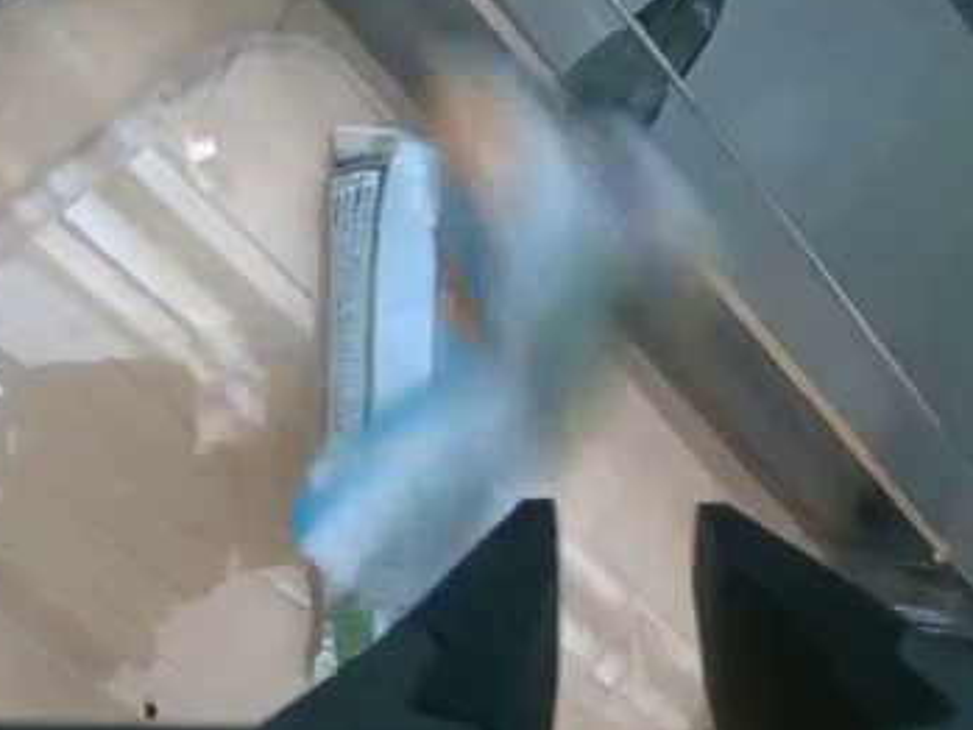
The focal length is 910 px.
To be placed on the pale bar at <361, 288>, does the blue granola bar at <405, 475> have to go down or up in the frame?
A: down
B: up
B
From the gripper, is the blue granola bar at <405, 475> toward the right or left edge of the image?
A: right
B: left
B
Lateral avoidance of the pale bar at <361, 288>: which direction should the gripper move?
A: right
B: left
A
